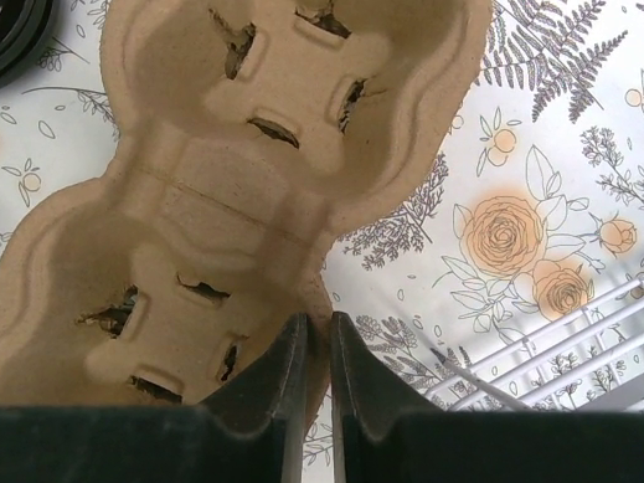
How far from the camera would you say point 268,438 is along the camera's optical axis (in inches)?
1.60

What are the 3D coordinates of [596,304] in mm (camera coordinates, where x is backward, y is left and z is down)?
(-215, -122, 28)

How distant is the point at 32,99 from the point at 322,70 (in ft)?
0.416

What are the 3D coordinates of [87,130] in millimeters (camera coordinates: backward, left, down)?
(-212, 101, -48)

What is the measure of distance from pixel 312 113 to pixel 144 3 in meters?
0.067

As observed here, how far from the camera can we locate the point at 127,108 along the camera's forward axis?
14.1cm

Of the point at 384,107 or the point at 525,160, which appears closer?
the point at 384,107

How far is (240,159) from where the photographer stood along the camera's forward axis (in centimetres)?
14.3

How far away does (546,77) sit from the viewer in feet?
0.746

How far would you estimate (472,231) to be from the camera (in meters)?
0.227

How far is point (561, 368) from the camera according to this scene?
0.761ft

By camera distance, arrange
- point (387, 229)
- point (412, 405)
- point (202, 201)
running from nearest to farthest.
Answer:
point (412, 405) → point (202, 201) → point (387, 229)

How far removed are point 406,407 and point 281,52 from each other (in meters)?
0.146

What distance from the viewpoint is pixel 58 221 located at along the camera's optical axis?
0.140 metres

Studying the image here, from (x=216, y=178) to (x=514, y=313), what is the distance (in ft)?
0.520

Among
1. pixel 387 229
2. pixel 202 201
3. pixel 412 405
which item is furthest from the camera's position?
pixel 387 229

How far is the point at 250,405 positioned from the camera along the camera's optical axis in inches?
3.05

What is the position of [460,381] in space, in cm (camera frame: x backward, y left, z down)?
(-22.8, -6.6, 6.7)

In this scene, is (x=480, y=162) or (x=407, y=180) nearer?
(x=407, y=180)

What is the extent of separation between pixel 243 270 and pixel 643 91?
21.1cm

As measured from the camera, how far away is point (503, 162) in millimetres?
227

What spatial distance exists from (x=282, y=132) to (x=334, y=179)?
0.121 ft

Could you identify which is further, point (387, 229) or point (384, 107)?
point (387, 229)
